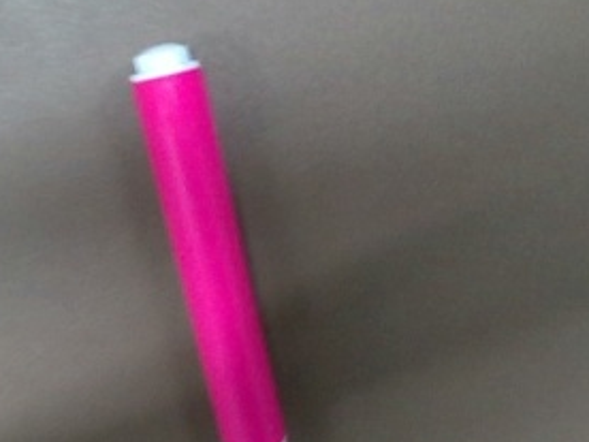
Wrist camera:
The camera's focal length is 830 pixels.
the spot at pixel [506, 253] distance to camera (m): 0.204
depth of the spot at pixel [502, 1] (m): 0.191
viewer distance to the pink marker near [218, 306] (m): 0.176
